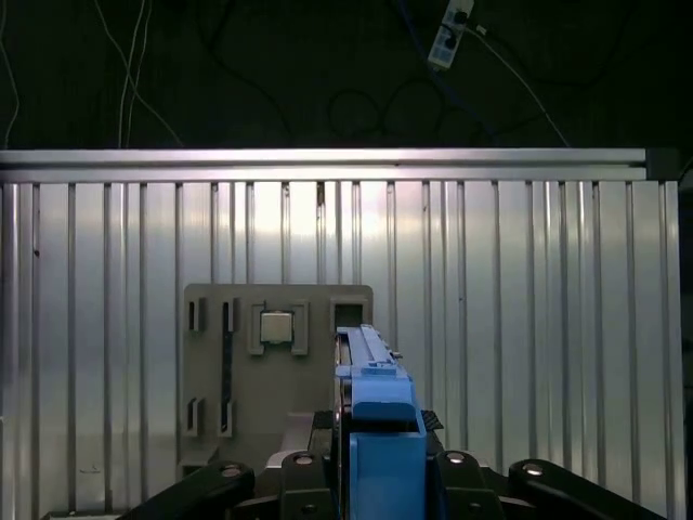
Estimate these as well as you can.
**Question:** The small square chip at <276, 326> or the surface at <365, 352>: which one is farther away from the camera?
(a) the surface at <365, 352> (b) the small square chip at <276, 326>
**Answer:** b

**Question:** I'm wondering how far the grey holder plate at <218, 369> is from the surface at <388, 121>.
(a) 519 millimetres (b) 1069 millimetres
**Answer:** b

**Question:** distance from the surface at <602, 234> to the small square chip at <276, 326>?
(a) 193 millimetres (b) 390 millimetres
**Answer:** b

**Question:** Estimate depth: the grey holder plate at <218, 369>.
(a) 662 millimetres (b) 470 millimetres
**Answer:** b

**Question:** Which is farther from the spot the photo was taken from, the surface at <326, 186> or the surface at <352, 407>?
(a) the surface at <352, 407> (b) the surface at <326, 186>
**Answer:** b

**Question:** Can you tell how far the surface at <388, 121> is from the camera?
(a) 2471 millimetres (b) 724 millimetres (c) 1338 millimetres (d) 4565 millimetres
**Answer:** c

**Question:** Distance from camera to the surface at <47, 228>: does it exceed 800 millimetres?
(a) Yes (b) No
**Answer:** b

**Question:** ok so the surface at <602, 234> and the surface at <406, 419>, which one is further away from the camera in this shot
(a) the surface at <602, 234> (b) the surface at <406, 419>
**Answer:** a

